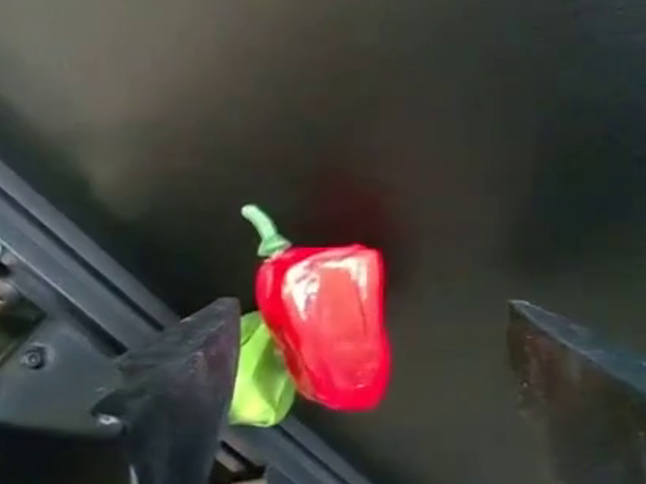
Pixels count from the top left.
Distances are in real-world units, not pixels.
Question: Distance, the point at x=381, y=321 to the point at x=546, y=107?
Answer: 0.056m

Question: Distance, the point at x=210, y=437 to the point at x=545, y=276?
Answer: 0.085m

Question: Distance, the point at x=226, y=2 to the point at x=223, y=24?
Answer: 0.005m

Question: i need the depth for the point at x=223, y=24
Answer: 0.104m

Question: Assess if the point at x=210, y=437 is at a larger distance from the camera than the point at x=172, y=261. Return a boolean.
Answer: False

Question: Along the viewing direction, how far away is the point at x=545, y=276?
Answer: 0.124m

Question: how far away is the point at x=226, y=2 from the camera in this shot
Answer: 0.101m

